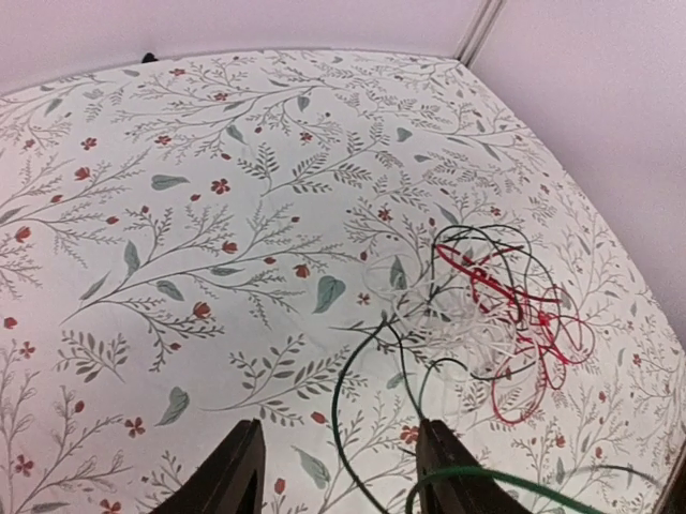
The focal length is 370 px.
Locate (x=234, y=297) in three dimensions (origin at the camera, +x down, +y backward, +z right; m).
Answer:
(0.030, -0.239, -0.071)

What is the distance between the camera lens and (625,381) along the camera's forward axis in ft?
0.951

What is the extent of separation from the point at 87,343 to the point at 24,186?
16.5cm

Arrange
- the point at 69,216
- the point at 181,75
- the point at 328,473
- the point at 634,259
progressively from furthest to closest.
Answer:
1. the point at 634,259
2. the point at 181,75
3. the point at 69,216
4. the point at 328,473

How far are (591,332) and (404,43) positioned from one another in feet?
1.749

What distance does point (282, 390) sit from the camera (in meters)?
0.213

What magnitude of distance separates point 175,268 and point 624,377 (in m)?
0.440

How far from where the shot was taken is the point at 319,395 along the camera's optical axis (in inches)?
8.57

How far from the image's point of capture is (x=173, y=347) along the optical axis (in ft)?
0.682

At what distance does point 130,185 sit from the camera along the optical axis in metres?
0.262

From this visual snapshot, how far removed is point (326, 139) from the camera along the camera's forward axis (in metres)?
0.353

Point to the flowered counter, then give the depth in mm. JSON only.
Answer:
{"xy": [215, 161], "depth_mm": 300}

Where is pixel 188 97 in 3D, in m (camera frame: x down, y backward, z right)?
(-0.162, -0.339, -0.159)

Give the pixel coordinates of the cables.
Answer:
(488, 311)

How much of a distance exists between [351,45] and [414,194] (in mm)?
329

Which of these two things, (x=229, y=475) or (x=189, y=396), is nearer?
(x=229, y=475)

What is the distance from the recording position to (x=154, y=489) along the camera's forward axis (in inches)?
6.22

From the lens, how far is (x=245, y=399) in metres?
0.204

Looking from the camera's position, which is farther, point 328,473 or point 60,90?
point 60,90
